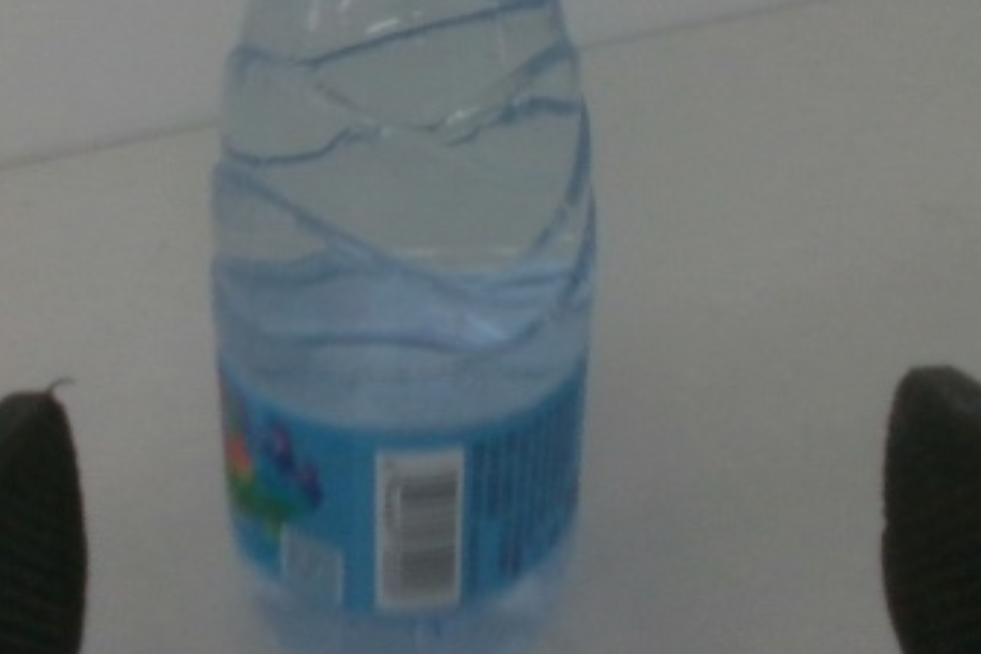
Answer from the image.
**Question:** Tell me the sideways distance I'd have to cover to line up with the bottle at pixel <389, 293>. (in mm) Use signs: + is right.
**Answer:** -11

**Question:** Forward gap along the approach axis between gripper tips and the bottle at pixel <389, 293> in mm?
**Answer:** 78

